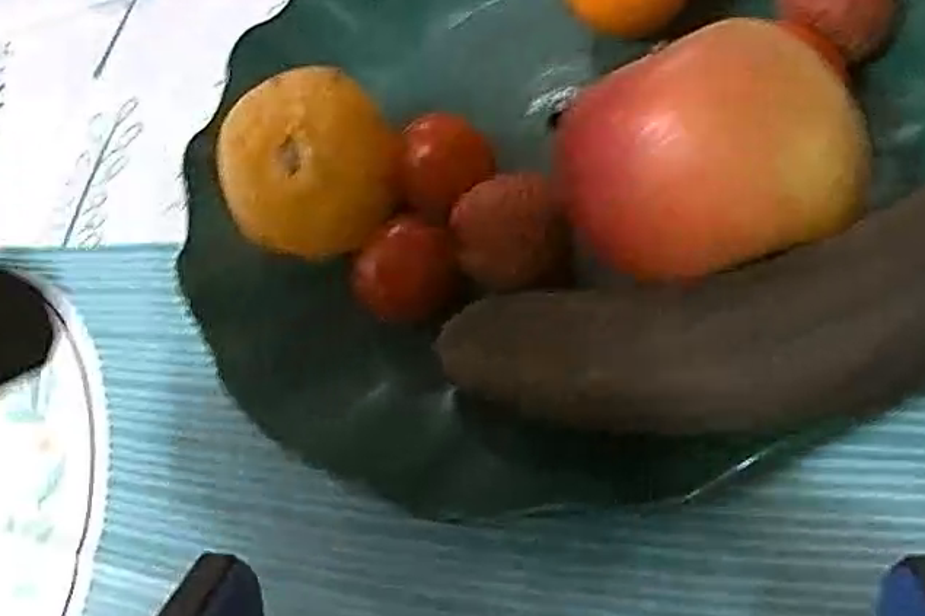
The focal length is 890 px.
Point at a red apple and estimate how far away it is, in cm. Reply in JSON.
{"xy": [723, 150], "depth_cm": 17.5}
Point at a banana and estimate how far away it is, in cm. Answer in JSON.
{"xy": [836, 326], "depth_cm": 16.6}
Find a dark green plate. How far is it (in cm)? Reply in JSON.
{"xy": [439, 12], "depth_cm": 29.6}
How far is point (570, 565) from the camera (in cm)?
20.7
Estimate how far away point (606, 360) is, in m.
0.183
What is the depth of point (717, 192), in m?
0.176
